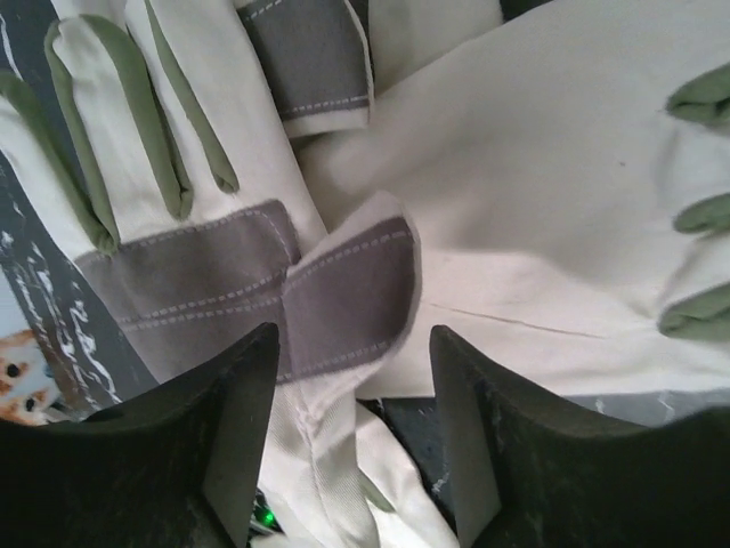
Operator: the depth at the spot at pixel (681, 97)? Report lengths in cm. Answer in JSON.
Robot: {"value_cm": 11.3}
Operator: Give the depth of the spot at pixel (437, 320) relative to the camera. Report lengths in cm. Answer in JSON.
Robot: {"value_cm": 18.8}
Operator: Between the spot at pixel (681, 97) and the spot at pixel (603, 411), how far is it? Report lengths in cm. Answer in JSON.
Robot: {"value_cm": 12.2}
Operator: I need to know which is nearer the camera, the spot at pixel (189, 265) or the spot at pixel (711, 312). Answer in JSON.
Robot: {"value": "spot at pixel (711, 312)"}
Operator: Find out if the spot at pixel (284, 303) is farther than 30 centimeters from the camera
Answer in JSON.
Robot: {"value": false}
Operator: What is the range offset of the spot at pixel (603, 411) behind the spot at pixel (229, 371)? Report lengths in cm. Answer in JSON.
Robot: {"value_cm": 8.1}
